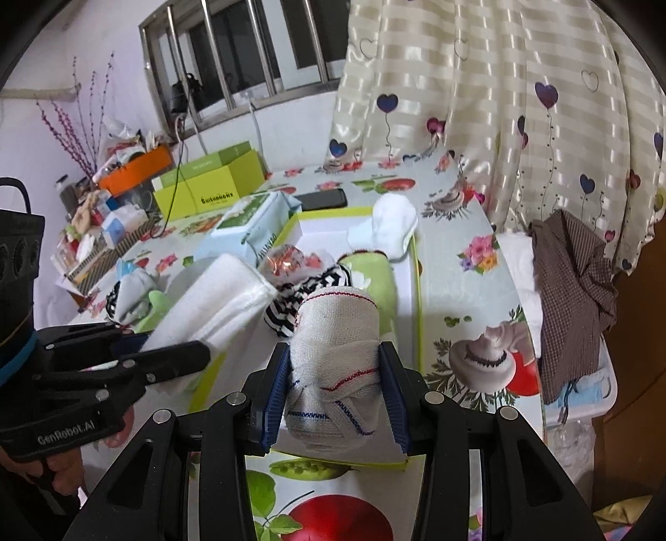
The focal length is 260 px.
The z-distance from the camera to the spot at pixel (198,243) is 42.2 centimeters.
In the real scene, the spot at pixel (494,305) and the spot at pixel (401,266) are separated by 10.7 centimeters, point to point.
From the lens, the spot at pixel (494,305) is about 19.6 centimeters away.
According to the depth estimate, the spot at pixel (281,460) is 14.5 centimeters from the camera.
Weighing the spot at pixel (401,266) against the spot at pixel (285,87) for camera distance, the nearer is the spot at pixel (401,266).
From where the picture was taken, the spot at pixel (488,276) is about 21.9 centimeters away.
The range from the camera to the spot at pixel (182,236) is 46.7 centimeters.
